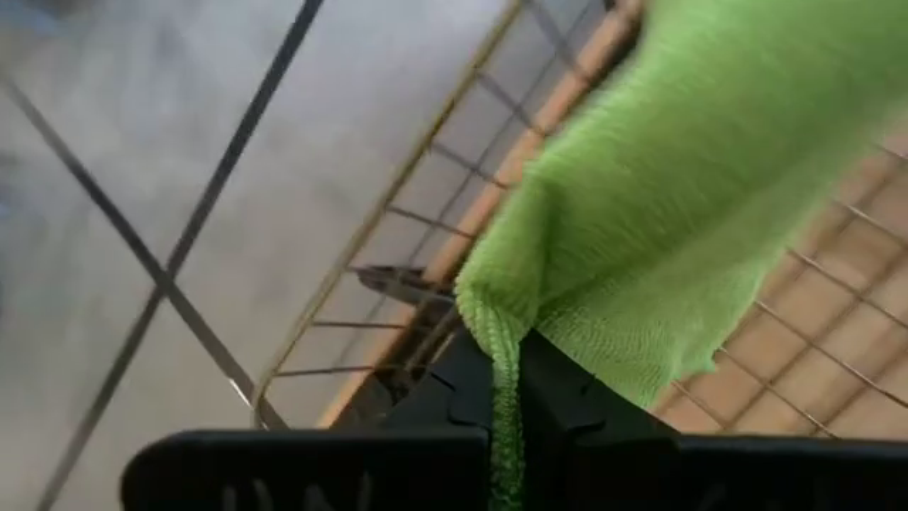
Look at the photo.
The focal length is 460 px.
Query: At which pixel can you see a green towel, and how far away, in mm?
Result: [500, 345], 84 mm
